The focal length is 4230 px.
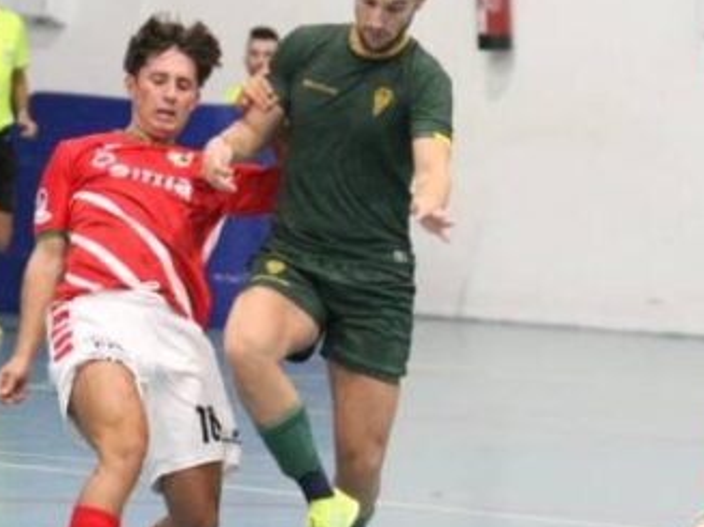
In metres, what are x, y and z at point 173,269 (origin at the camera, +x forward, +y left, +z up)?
(10.79, 0.46, -0.02)

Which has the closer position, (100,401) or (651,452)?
(100,401)

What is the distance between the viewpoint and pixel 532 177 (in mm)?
28146

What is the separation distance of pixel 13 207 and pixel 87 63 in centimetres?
326

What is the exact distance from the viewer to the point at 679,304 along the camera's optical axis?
27.3 m

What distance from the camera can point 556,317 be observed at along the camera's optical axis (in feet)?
92.2

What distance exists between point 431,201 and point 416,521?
3.62m

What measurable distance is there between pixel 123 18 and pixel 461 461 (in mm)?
14377

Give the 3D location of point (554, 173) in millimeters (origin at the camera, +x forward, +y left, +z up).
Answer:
(28021, -1340, 599)

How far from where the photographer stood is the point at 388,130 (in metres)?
11.2

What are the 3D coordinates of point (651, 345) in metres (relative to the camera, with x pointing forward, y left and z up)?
(26.05, -1.84, -0.50)

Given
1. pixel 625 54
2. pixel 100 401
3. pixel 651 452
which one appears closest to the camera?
pixel 100 401

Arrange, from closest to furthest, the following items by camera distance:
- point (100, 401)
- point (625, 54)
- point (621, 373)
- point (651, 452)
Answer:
point (100, 401) < point (651, 452) < point (621, 373) < point (625, 54)

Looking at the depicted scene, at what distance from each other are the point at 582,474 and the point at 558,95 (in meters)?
11.9

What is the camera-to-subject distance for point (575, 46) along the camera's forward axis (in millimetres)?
27817

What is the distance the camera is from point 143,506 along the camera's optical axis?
14.2 metres

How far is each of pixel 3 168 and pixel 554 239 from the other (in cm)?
422

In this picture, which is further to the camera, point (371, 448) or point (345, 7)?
point (345, 7)

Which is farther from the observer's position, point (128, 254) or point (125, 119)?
point (125, 119)

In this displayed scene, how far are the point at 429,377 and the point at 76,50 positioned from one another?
9427 millimetres

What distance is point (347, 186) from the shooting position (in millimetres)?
11261

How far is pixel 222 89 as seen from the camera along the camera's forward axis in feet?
96.8

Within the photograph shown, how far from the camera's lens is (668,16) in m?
27.2
